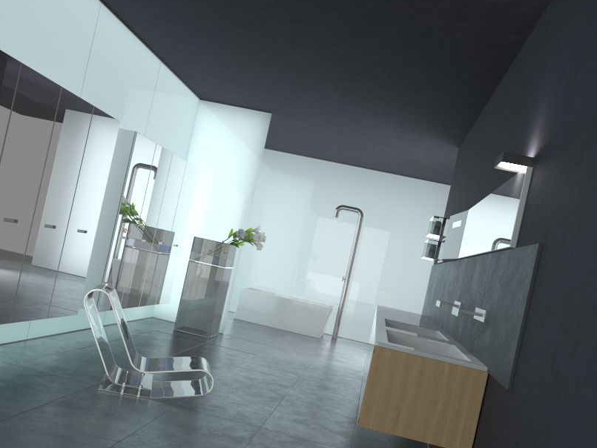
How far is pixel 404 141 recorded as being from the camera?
1102 cm

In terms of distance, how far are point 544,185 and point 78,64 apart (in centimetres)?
519

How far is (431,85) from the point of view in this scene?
25.2 ft

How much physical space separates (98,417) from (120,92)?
4.56 m

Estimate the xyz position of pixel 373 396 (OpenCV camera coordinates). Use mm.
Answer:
(484, 1113, 4199)

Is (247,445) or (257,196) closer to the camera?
(247,445)

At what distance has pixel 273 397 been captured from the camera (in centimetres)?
690

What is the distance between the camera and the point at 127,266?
8457 mm

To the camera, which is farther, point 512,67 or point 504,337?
point 512,67

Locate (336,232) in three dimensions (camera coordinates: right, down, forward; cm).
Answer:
(84, 19, 1462)

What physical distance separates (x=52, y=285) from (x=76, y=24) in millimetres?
2685

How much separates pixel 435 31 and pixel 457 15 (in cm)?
45

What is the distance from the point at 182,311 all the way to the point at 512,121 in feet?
20.5

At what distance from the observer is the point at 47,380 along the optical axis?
5659 mm

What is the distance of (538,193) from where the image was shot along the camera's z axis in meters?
3.91

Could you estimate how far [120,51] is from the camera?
26.2ft

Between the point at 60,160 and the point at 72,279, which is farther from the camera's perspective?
the point at 72,279

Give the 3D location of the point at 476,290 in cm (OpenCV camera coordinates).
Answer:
(144, 54, 532)

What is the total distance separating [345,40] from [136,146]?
2.87 meters

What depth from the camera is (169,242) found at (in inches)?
391

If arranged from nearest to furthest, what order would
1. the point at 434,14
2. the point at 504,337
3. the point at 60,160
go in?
the point at 504,337
the point at 434,14
the point at 60,160

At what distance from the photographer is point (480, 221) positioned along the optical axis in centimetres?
584

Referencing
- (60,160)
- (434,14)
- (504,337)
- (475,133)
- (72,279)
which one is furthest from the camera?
(475,133)
